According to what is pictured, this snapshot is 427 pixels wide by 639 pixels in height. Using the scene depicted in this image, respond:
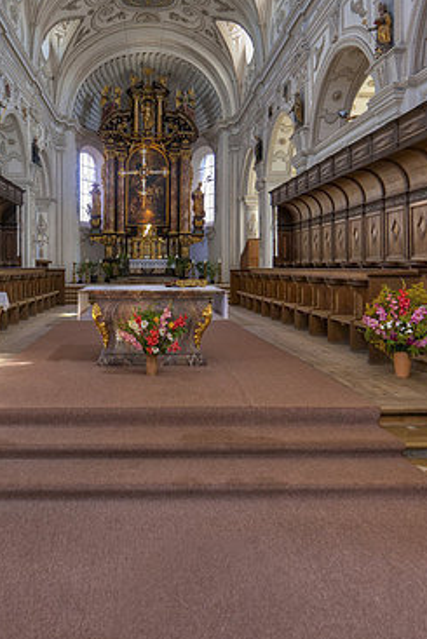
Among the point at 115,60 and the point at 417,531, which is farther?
the point at 115,60

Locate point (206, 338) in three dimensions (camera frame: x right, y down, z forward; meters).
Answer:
(-0.13, 0.26, 7.61)

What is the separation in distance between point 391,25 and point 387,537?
8377mm

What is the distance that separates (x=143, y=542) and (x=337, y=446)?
1538 millimetres

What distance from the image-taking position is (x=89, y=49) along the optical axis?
19617mm

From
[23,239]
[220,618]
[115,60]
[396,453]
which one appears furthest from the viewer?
[115,60]

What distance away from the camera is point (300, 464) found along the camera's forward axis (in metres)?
3.41

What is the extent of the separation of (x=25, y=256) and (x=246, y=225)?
9250mm

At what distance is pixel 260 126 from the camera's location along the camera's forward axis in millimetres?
16674

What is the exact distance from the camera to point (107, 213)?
21.2 meters

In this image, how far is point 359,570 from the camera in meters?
2.50

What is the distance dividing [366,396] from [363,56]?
9.19 m

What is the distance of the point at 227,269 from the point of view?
21.1 m

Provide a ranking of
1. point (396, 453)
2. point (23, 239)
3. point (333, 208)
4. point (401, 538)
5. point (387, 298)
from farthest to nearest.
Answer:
point (23, 239), point (333, 208), point (387, 298), point (396, 453), point (401, 538)

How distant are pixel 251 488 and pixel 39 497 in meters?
1.27

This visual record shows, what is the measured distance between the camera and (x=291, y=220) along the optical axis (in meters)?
14.0

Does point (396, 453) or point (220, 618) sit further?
point (396, 453)

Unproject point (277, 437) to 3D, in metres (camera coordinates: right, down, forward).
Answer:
(0.43, 0.80, 3.59)

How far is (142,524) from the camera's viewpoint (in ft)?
9.05

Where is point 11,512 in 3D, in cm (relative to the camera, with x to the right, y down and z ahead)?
(-114, 107, 280)

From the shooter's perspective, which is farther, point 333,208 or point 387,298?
point 333,208

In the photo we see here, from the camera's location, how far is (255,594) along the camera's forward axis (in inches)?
89.7

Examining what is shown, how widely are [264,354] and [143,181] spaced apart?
16.9 meters
